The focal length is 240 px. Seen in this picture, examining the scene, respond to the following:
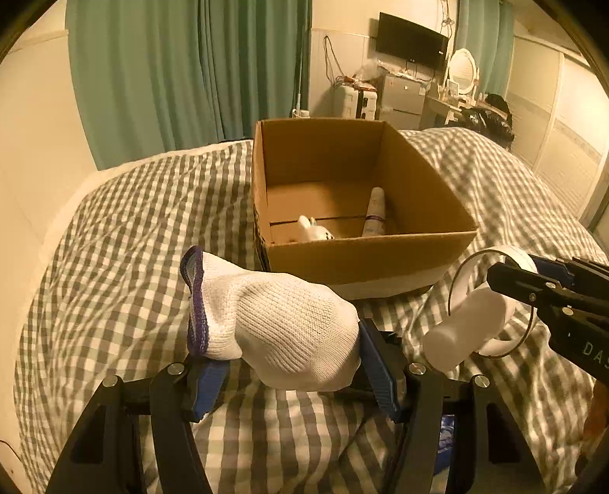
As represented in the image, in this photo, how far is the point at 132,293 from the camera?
0.580 ft

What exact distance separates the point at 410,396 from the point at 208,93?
228.1 centimetres

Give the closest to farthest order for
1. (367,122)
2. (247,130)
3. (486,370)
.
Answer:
1. (486,370)
2. (367,122)
3. (247,130)

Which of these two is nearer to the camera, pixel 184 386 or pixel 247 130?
pixel 184 386

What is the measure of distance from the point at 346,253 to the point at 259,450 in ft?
0.462

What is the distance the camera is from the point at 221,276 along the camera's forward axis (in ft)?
0.305

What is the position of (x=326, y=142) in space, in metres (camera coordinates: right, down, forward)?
(0.031, -0.148, 0.312)

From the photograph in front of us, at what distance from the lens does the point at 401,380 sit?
0.067 metres

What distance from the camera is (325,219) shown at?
1.021ft

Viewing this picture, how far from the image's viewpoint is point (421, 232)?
0.254 metres

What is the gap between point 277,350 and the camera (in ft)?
0.305

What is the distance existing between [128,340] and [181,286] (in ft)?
0.265

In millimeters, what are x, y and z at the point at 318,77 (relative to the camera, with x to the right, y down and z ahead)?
(134, -1496, 1712)

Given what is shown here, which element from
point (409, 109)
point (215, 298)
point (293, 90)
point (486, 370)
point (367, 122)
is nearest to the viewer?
point (215, 298)

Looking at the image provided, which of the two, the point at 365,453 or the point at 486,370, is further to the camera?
the point at 486,370

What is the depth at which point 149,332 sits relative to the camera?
157 mm

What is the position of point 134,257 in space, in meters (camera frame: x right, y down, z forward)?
(-0.193, 0.009, 0.223)

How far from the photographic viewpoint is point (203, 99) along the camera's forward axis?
160.2 cm

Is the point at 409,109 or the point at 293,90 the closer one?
the point at 409,109

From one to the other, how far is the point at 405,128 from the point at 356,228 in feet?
6.182

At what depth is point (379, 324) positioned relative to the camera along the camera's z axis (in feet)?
0.740

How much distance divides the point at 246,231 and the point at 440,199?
0.223m

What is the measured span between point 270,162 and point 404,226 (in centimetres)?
20.5
